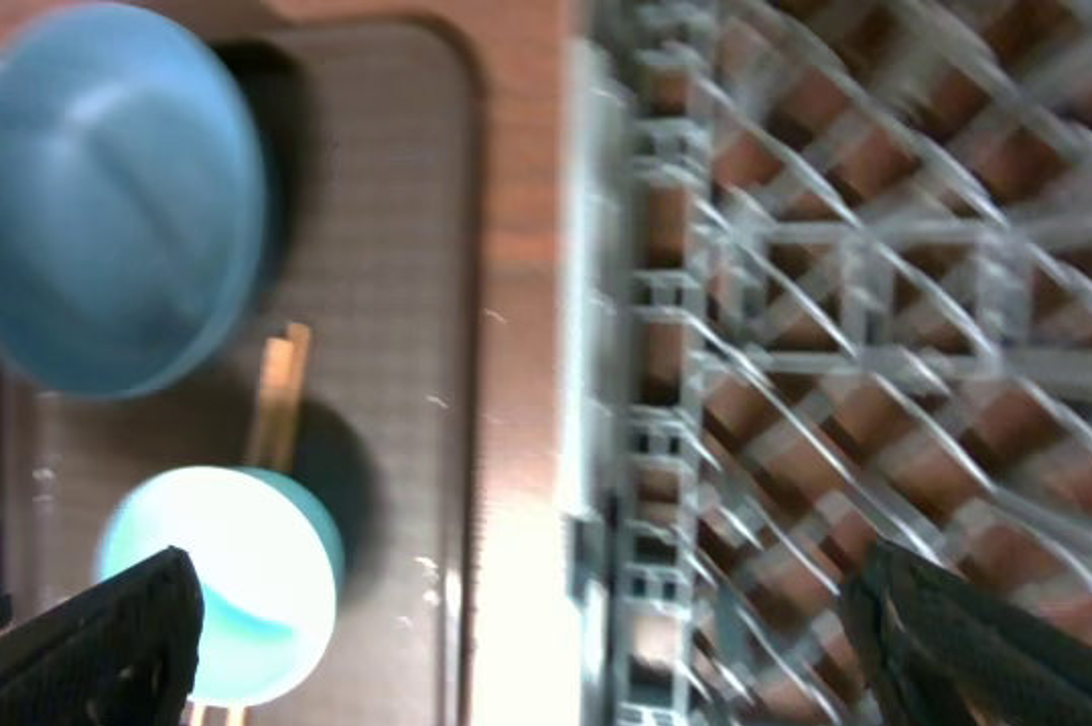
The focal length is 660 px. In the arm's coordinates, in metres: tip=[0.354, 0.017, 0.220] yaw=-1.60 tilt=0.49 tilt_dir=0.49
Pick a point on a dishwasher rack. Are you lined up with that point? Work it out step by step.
Dishwasher rack: at (869, 256)
Where the gripper would land: (638, 436)
Offset right in the picture: about 0.096 m
Offset up in the picture: about 0.079 m
Picture right, in the arm's axes = (cos(yaw), sin(yaw)) = (cos(-1.60), sin(-1.60)) = (-0.029, -1.000)
Picture up, in the arm's axes = (-sin(yaw), cos(yaw)) = (1.000, -0.029)
Move = offset right * picture right + offset up * picture up = 0.096 * (-0.029, -1.000) + 0.079 * (1.000, -0.029) = (0.076, -0.098) m
Target = tip + move = (0.354, 0.017) + (0.076, -0.098) = (0.430, -0.081) m
Distance to move = sqrt(0.076^2 + (-0.098)^2) = 0.124 m
Lined up (within 0.02 m)? 0.124 >= 0.02, so no
